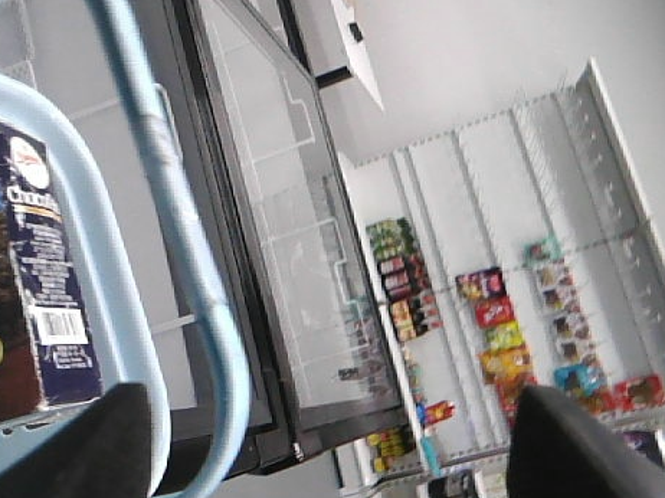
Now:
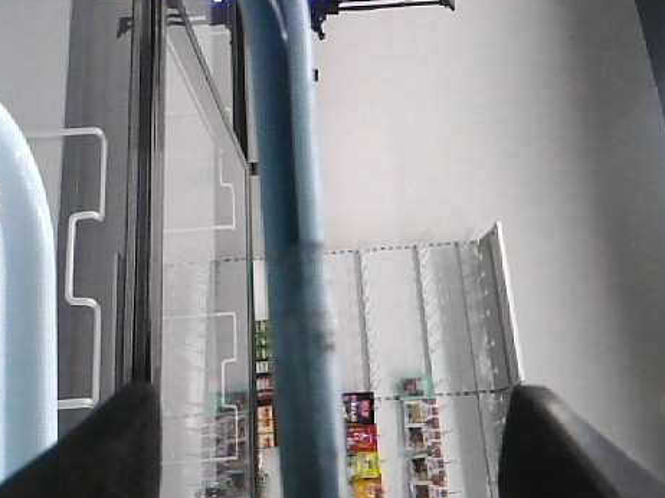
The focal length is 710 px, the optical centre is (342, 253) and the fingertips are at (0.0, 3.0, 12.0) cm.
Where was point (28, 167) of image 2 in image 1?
[64, 124]
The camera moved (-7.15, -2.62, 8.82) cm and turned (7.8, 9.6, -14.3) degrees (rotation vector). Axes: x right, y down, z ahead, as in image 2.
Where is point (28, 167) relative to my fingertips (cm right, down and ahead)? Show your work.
In image 1: (64, 124)
Lens distortion: small
Without the rotation = (64, 124) rotated by (-7.8, -9.6, 14.3) degrees = (-42, 132)
Parallax in x = -42 - 28 = -70 px
Pixels from centre = -42 - 342 = -384 px
Depth = (focal length * move right - pixels from centre * move ahead) / parallax = (710 * (-7.15) - (-384) * 8.82) / (-70) = (-5076.5 - (-3386.88)) / (-70) = -1689.62 / (-70) = 24.1 cm
Right of the camera = (x - centre x) * depth / focal length = (28 - 342) * 24.1 / 710 = -10.7 cm
Down from the camera = (y - centre y) * depth / focal length = (167 - 253) * 24.1 / 710 = -2.9 cm
From the fingertips = (right, down, depth) - fingertips = (-10.7, -2.9, 24.1) - (0.0, 3.0, 12.0) = (-10.7, -5.9, 12.1) cm
Between the fingers? no
